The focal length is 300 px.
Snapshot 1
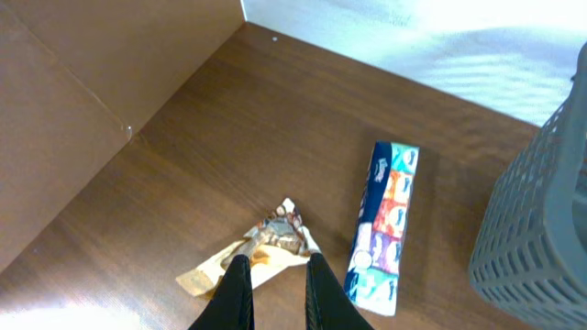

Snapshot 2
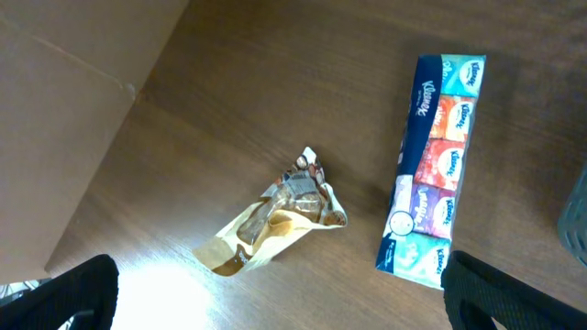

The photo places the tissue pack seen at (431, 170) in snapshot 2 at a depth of 13.1 in.
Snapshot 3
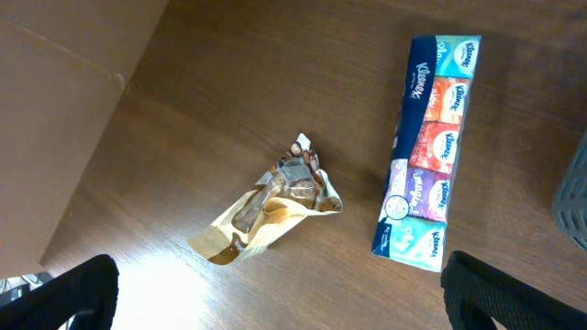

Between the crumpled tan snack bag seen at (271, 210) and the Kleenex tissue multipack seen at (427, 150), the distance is 8.1 in.
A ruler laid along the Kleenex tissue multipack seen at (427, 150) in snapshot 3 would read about 10.4 in.
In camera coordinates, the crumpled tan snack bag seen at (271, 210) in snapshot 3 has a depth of 15.6 in.
